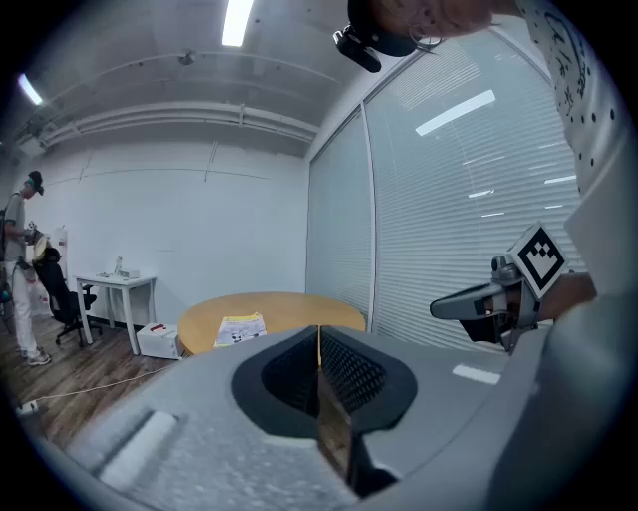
**Question:** depth of the surface at (394,320)
No need to be exact. Tell me briefly.
**Answer:** Roughly 0.7 meters from the viewpoint.

**Question:** Which one is closer up, the book at (240,328) or the surface at (318,259)? Tell me briefly.
**Answer:** Going with the book at (240,328).

**Question:** farther from camera: the surface at (202,190) or the surface at (348,311)? Answer in a sentence.
**Answer:** That would be the surface at (202,190).

